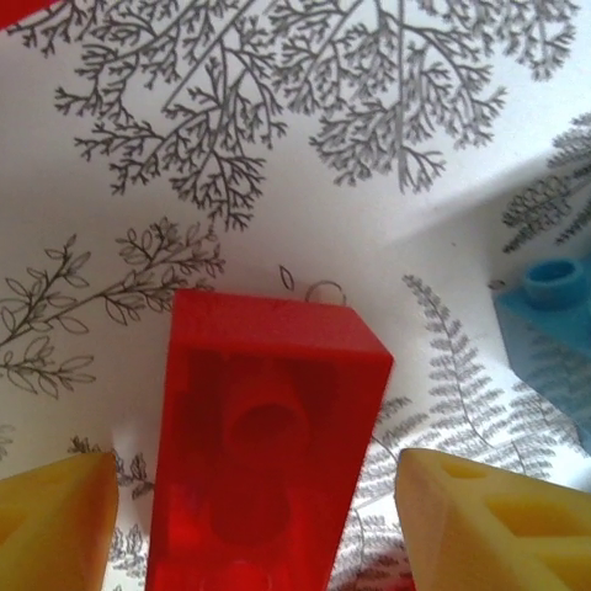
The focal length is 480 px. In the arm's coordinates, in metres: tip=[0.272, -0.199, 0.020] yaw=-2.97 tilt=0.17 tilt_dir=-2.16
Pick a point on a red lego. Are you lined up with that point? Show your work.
Red lego: pixel (275, 387)
Where the gripper would land: (257, 471)
Gap right in the image ≈ 0.001 m
Gap up in the image ≈ 0.028 m
Image right, in the arm's axes = (cos(yaw), sin(yaw)) = (cos(-2.97), sin(-2.97)) = (-0.985, -0.171)
Image up, in the arm's axes = (-sin(yaw), cos(yaw)) = (0.171, -0.985)
Move = gap right × image right + gap up × image up = 0.001 × (-0.985, -0.171) + 0.028 × (0.171, -0.985) = (0.004, -0.028) m
Goal = tip + move = (0.272, -0.199) + (0.004, -0.028) = (0.276, -0.227) m
Distance to move = √(0.004² + (-0.028)²) = 0.028 m
Lined up (within 0.02 m)? 0.028 ≥ 0.02, so no
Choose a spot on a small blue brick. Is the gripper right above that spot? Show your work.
Small blue brick: pixel (568, 323)
Where the gripper would land: (257, 471)
Gap right in the image ≈ 0.049 m
Gap up in the image ≈ 0.033 m
Image right, in the arm's axes = (cos(yaw), sin(yaw)) = (cos(-2.97), sin(-2.97)) = (-0.985, -0.171)
Image up, in the arm's axes = (-sin(yaw), cos(yaw)) = (0.171, -0.985)
Move = gap right × image right + gap up × image up = 0.049 × (-0.985, -0.171) + 0.033 × (0.171, -0.985) = (-0.043, -0.041) m
Goal = tip + move = (0.272, -0.199) + (-0.043, -0.041) = (0.229, -0.240) m
Distance to move = √((-0.043)² + (-0.041)²) = 0.059 m
Lined up (within 0.02 m)? 0.059 ≥ 0.02, so no
